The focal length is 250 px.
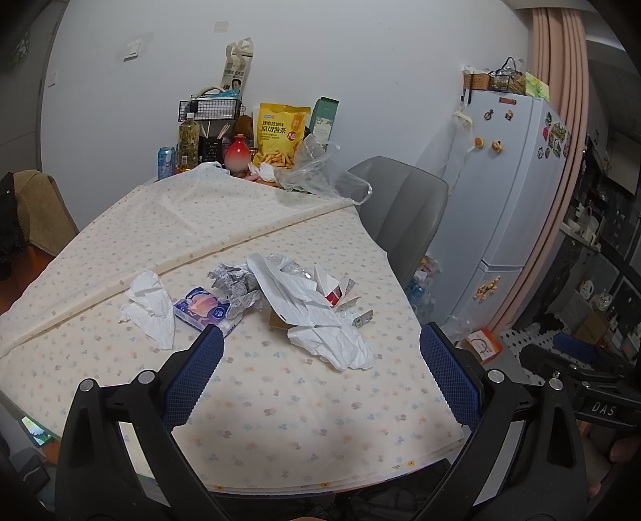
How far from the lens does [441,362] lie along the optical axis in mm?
84

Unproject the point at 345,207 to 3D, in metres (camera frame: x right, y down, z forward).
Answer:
(0.076, -0.149, 0.730)

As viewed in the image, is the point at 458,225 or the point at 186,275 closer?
the point at 186,275

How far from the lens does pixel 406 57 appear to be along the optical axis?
2.917 ft

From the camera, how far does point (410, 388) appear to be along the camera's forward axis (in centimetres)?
24.6

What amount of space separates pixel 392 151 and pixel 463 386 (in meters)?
1.294

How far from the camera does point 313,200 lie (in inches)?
27.61

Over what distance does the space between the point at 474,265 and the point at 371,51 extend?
1176 mm

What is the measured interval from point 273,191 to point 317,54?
77.1cm

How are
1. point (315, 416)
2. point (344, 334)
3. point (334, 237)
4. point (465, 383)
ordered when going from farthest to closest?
point (334, 237) → point (344, 334) → point (315, 416) → point (465, 383)

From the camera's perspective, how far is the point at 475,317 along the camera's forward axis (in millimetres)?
1175

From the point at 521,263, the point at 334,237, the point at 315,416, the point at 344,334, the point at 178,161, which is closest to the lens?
the point at 315,416

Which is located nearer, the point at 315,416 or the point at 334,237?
the point at 315,416

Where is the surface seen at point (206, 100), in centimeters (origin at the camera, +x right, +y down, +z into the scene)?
(-46.1, -63.3, 77.5)

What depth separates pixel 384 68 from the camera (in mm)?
921

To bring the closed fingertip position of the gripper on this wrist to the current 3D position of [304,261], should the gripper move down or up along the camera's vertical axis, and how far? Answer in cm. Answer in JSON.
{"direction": "up", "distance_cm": 2.7}

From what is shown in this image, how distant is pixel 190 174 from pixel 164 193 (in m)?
0.088

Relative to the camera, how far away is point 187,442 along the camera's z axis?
14.7 cm

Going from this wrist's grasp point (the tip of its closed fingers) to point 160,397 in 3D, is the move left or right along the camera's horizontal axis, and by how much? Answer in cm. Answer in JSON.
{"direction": "left", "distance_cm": 5.1}

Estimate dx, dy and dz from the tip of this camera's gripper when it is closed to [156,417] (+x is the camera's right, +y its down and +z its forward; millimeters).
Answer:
(-44, 9, -85)

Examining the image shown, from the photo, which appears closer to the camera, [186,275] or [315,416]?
[315,416]

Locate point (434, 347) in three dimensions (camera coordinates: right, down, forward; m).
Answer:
(0.049, 0.039, 0.092)

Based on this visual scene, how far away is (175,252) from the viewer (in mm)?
345

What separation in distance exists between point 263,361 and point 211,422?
93mm

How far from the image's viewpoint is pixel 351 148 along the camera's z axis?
1127mm

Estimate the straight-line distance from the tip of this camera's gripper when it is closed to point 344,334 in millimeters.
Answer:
159

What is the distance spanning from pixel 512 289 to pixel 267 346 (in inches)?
59.75
